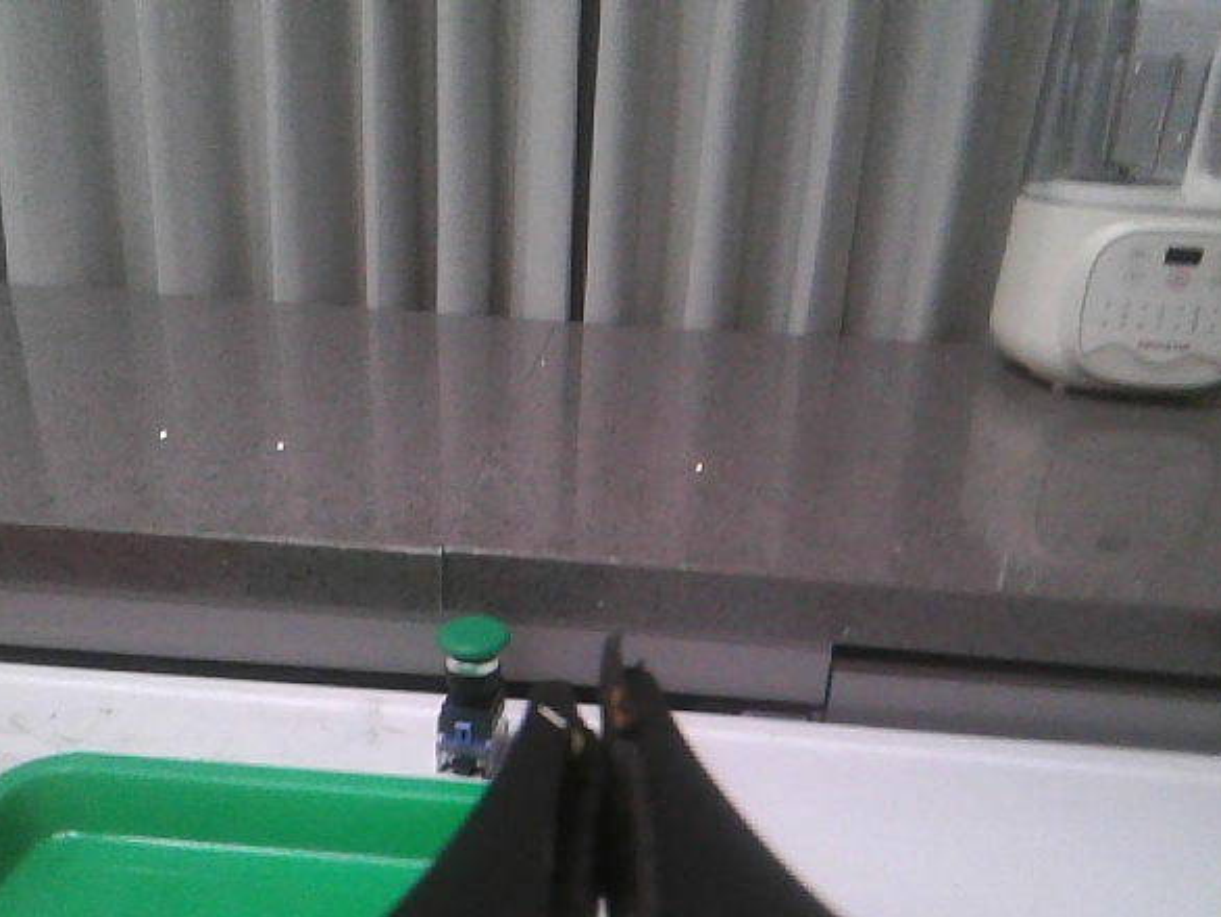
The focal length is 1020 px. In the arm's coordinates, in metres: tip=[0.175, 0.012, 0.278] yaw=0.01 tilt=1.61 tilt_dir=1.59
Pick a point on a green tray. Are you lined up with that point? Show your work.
Green tray: pixel (94, 876)
Going straight down, the gripper lands: below the image
Error right in the image ~ -0.220 m
Error up in the image ~ 0.276 m
Image right, in the arm's axes = (cos(yaw), sin(yaw)) = (cos(0.01), sin(0.01)) = (1.000, 0.010)
Image up, in the arm's axes = (-sin(yaw), cos(yaw)) = (-0.010, 1.000)
Move = error right * image right + error up * image up = -0.220 * (1.000, 0.010) + 0.276 * (-0.010, 1.000) = (-0.223, 0.274) m
Goal = tip + move = (0.175, 0.012) + (-0.223, 0.274) = (-0.048, 0.286) m
Distance to move = sqrt((-0.223)**2 + 0.274**2) = 0.353 m
Lined up (within 0.02 m)? 0.353 >= 0.02, so no
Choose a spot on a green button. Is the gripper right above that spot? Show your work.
Green button: pixel (474, 636)
Going straight down, the gripper lands: below the image
Error right in the image ~ -0.062 m
Error up in the image ~ 0.378 m
Image right, in the arm's axes = (cos(yaw), sin(yaw)) = (cos(0.01), sin(0.01)) = (1.000, 0.010)
Image up, in the arm's axes = (-sin(yaw), cos(yaw)) = (-0.010, 1.000)
Move = error right * image right + error up * image up = -0.062 * (1.000, 0.010) + 0.378 * (-0.010, 1.000) = (-0.066, 0.377) m
Goal = tip + move = (0.175, 0.012) + (-0.066, 0.377) = (0.109, 0.389) m
Distance to move = sqrt((-0.066)**2 + 0.377**2) = 0.383 m
Lined up (within 0.02 m)? 0.383 >= 0.02, so no
